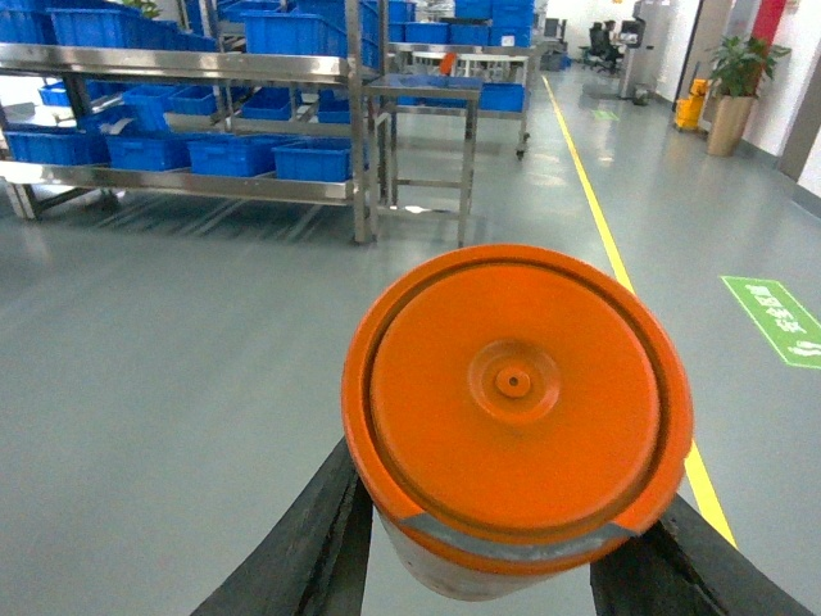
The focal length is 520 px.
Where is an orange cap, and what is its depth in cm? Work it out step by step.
Position in the image: (517, 410)
Edge pixels: (365, 483), (663, 333)
Apparent size = sqrt((663 - 365)^2 + (483 - 333)^2) = 334 px
True size ≈ 4.5 cm
Distance = focal length * true size / apparent size = 520 * 4.5 / 334 = 7.0 cm
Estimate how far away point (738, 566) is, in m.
0.068
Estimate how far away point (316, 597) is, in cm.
6.3
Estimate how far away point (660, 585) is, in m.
0.070
